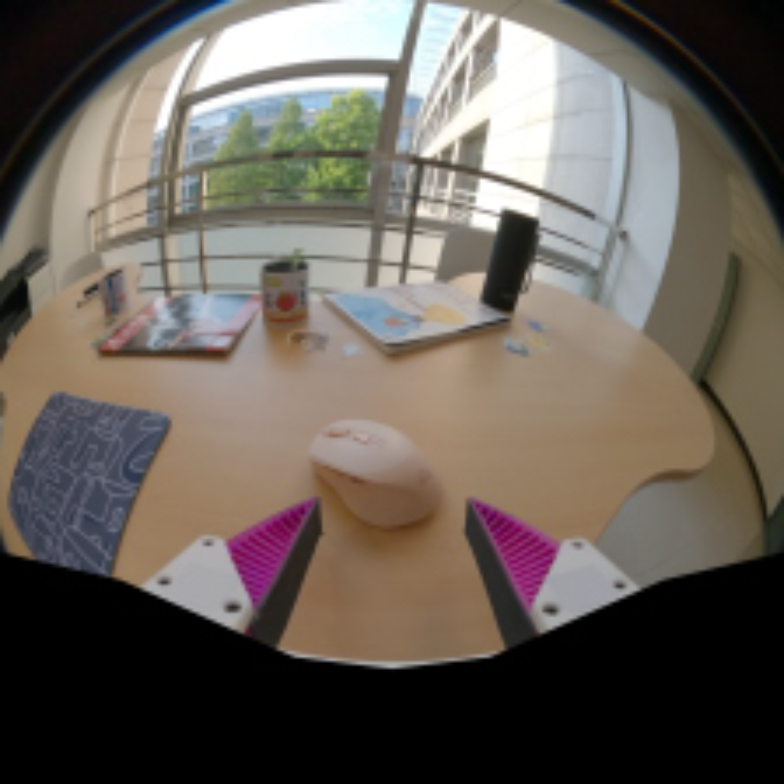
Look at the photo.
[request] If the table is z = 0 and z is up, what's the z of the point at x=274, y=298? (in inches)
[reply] 1.8 inches
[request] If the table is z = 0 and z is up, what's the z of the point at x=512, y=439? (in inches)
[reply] 0.0 inches
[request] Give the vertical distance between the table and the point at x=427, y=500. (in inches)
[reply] 0.7 inches
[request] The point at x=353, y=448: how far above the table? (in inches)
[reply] 1.4 inches
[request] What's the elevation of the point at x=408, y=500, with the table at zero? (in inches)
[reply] 0.9 inches
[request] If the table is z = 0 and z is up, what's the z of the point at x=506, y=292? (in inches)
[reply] 1.6 inches
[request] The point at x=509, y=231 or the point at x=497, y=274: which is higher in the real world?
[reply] The point at x=509, y=231
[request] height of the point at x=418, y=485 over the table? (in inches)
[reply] 1.1 inches
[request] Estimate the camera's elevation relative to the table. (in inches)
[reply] 8.3 inches
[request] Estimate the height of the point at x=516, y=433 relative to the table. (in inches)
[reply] 0.0 inches
